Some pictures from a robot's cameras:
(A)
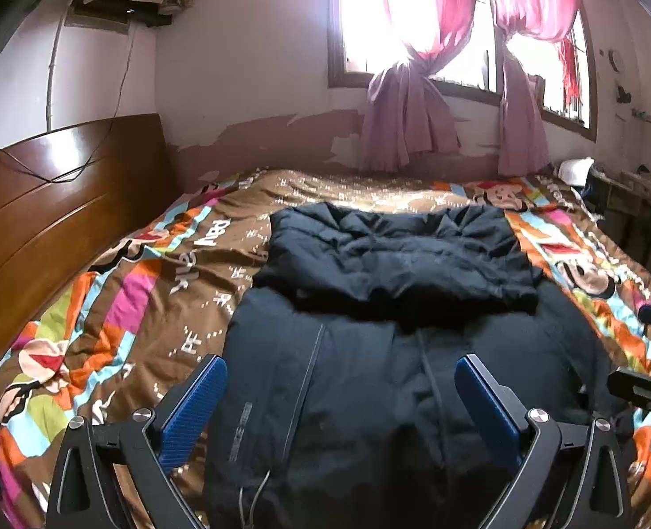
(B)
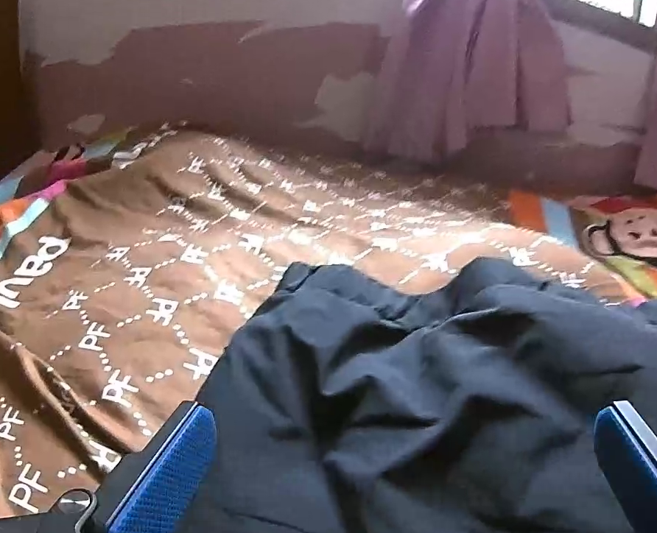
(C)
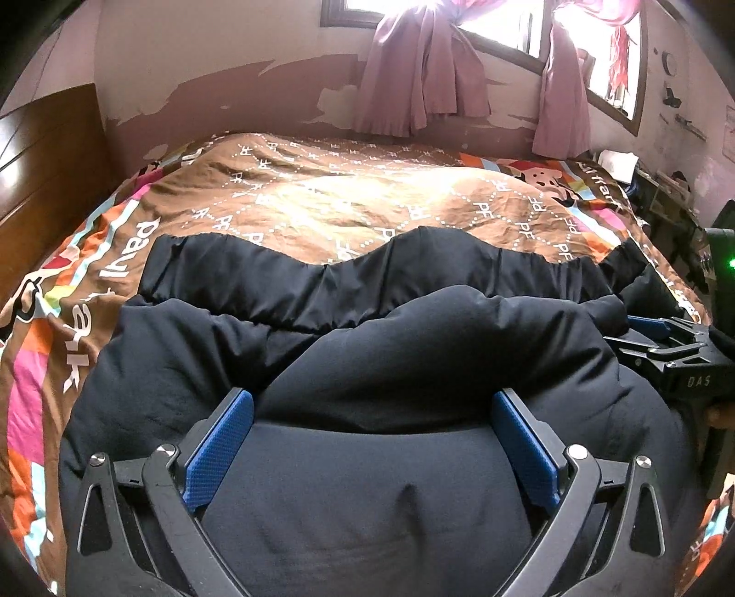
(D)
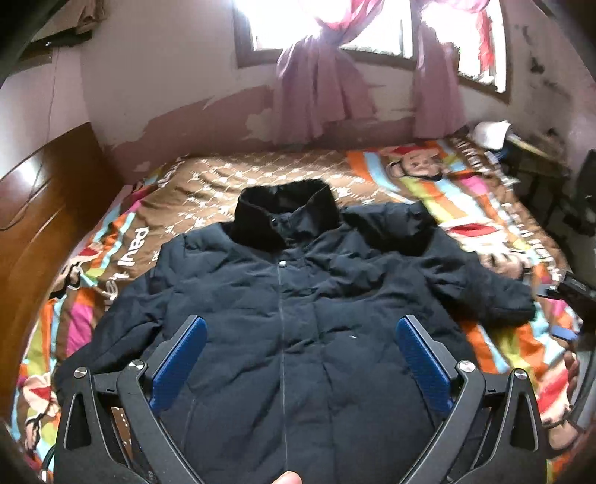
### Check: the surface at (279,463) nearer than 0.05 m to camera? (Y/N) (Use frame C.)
N

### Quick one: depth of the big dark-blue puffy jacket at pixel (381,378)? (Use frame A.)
0.234 m

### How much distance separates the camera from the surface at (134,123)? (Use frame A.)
0.841 m

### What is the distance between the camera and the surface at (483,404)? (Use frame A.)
0.076 m

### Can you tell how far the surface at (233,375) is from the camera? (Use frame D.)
0.264 m

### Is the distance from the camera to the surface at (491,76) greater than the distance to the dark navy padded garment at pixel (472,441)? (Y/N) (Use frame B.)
Y

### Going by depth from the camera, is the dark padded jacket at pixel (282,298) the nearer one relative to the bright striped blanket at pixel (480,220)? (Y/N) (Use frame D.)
Y

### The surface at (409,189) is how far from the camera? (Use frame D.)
0.747 m

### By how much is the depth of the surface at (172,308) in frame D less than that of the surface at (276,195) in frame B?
0.424 m

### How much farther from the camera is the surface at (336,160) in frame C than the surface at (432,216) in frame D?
0.232 m

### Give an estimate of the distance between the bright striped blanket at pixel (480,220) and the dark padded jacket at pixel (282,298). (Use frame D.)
0.697 m

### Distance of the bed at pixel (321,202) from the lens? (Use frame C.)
0.360 m

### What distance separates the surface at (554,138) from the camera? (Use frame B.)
1.012 m

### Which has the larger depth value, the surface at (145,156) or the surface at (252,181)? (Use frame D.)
the surface at (145,156)

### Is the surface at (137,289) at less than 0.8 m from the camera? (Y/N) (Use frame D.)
Y

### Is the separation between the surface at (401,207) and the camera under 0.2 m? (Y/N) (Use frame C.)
N

